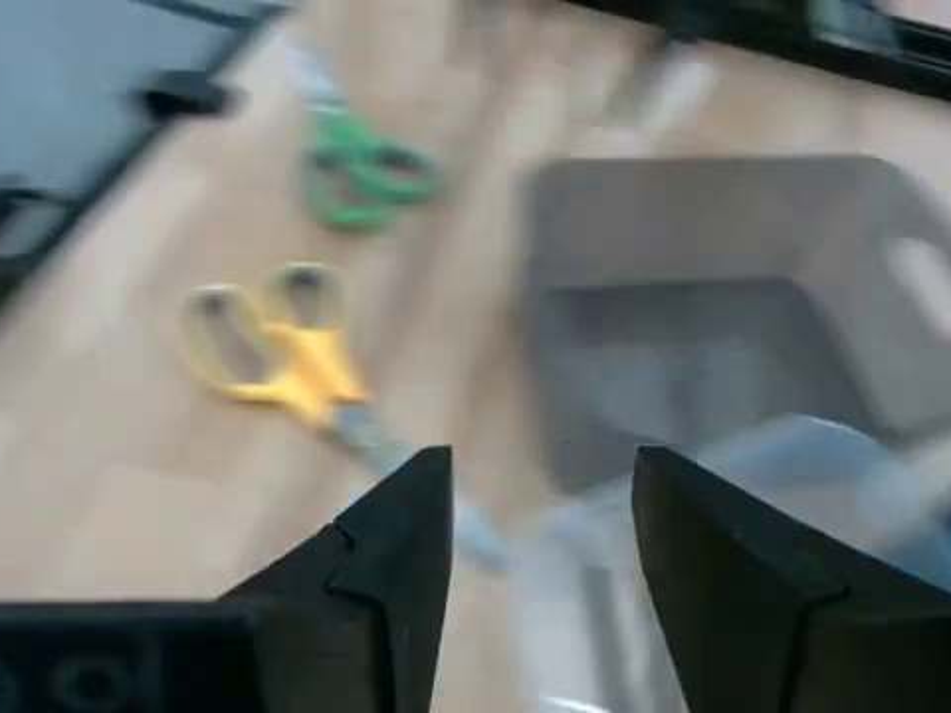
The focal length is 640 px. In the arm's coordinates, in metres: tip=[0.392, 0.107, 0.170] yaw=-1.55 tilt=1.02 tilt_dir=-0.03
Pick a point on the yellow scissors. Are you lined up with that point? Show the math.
Yellow scissors: at (262, 337)
Where the gripper would land, going straight down: (466, 672)
Gap right in the image ≈ -0.102 m
Gap up in the image ≈ 0.145 m
Image right, in the arm's axes = (cos(yaw), sin(yaw)) = (cos(-1.55), sin(-1.55)) = (0.021, -1.000)
Image up, in the arm's axes = (-sin(yaw), cos(yaw)) = (1.000, 0.021)
Move = gap right · image right + gap up · image up = -0.102 · (0.021, -1.000) + 0.145 · (1.000, 0.021) = (0.143, 0.105) m
Goal = tip + move = (0.392, 0.107) + (0.143, 0.105) = (0.535, 0.212) m
Distance to move = √(0.143² + 0.105²) = 0.177 m
Lined up (within 0.02 m)? 0.177 ≥ 0.02, so no
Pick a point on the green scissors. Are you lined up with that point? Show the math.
Green scissors: at (367, 175)
Where the gripper would land, going straight down: (466, 672)
Gap right in the image ≈ -0.062 m
Gap up in the image ≈ 0.255 m
Image right, in the arm's axes = (cos(yaw), sin(yaw)) = (cos(-1.55), sin(-1.55)) = (0.021, -1.000)
Image up, in the arm's axes = (-sin(yaw), cos(yaw)) = (1.000, 0.021)
Move = gap right · image right + gap up · image up = -0.062 · (0.021, -1.000) + 0.255 · (1.000, 0.021) = (0.254, 0.067) m
Goal = tip + move = (0.392, 0.107) + (0.254, 0.067) = (0.646, 0.174) m
Distance to move = √(0.254² + 0.067²) = 0.263 m
Lined up (within 0.02 m)? 0.263 ≥ 0.02, so no
